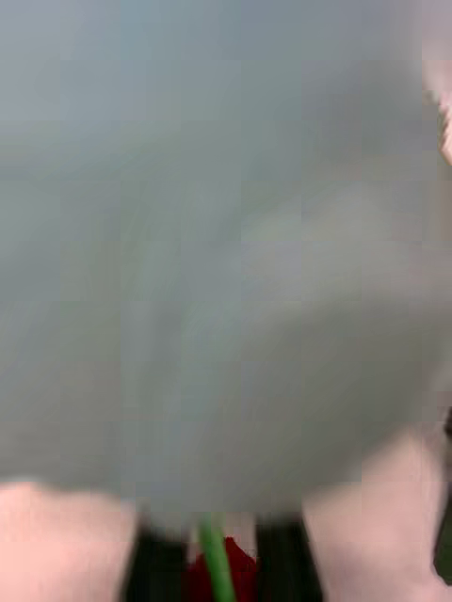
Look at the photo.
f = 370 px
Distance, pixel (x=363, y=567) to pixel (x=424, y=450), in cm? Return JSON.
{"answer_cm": 4.7}

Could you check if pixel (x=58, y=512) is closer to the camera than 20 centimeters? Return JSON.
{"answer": true}

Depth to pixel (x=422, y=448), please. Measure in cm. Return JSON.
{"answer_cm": 13.1}

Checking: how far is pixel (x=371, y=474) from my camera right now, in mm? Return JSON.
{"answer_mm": 129}

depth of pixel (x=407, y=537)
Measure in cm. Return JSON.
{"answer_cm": 13.1}

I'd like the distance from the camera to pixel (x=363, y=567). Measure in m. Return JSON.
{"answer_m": 0.129}

